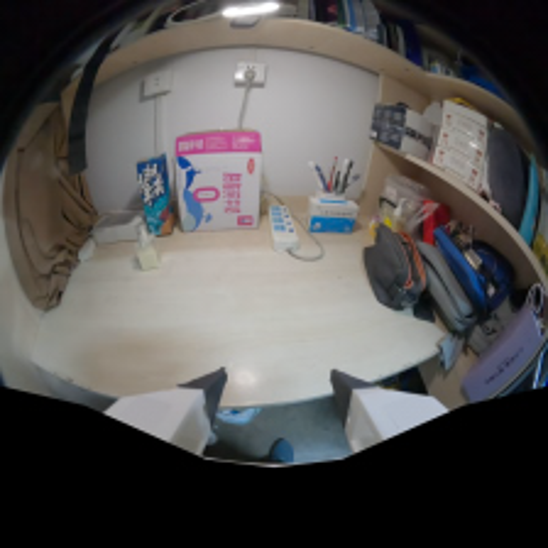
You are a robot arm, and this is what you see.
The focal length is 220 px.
Okay, the pink-and-white box at (218, 179) versus the surface at (307, 343): which one's closer to the camera? surface at (307, 343)
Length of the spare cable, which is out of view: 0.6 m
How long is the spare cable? The spare cable is 0.6 m long.
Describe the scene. A light wooden desk with a mostly clear top stands against a pale wall, with a pink-and-white box, a blue packet, a power strip and a holder of pens towards the back. Shelves on the right hold bags, boxes and other items, and a brown curtain hangs on the left. Two gripper jaws show at the bottom edge.
how far is it the pink-and-white box at (218, 179) to the surface at (307, 353)
Measure in centimeters. 44.5
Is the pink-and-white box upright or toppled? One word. Upright
For my depth test, please say which of the surface at (226, 233) and the surface at (307, 353) is the farther object. surface at (226, 233)
Work out how far the surface at (140, 270) is from the camera's viewpoint. Measure in centimeters. 44.7
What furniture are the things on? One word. Desk
